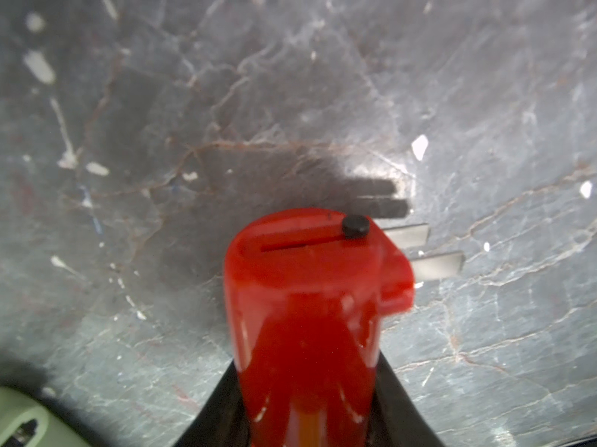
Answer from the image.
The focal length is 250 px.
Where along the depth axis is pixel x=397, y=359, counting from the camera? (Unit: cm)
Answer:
10.7 centimeters
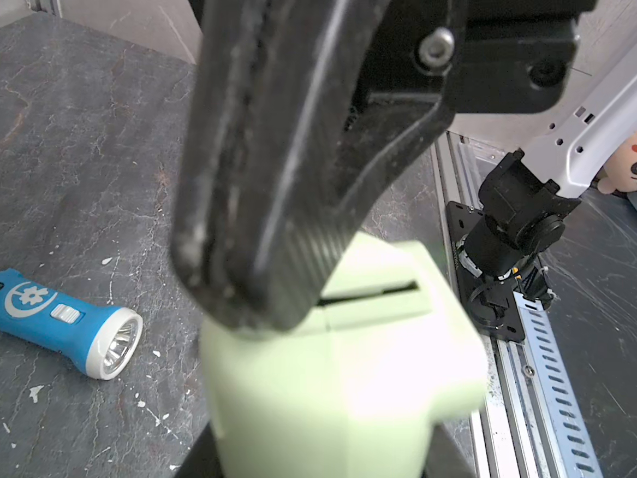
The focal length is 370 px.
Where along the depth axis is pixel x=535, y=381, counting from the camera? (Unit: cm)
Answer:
40.1 centimeters
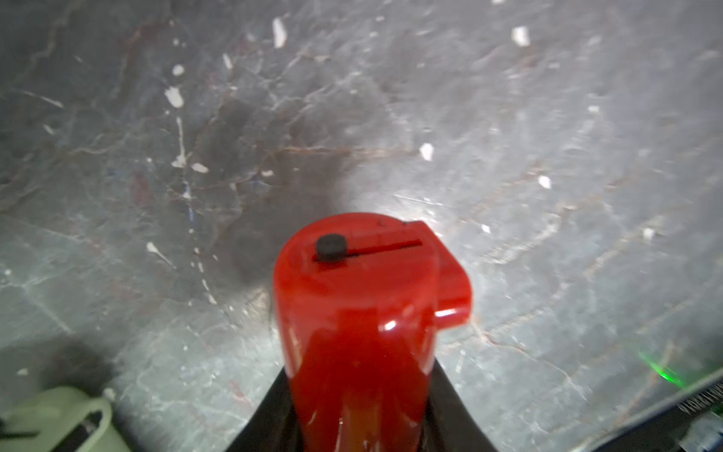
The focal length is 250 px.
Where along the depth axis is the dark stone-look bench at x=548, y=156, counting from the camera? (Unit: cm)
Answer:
10.7 centimeters
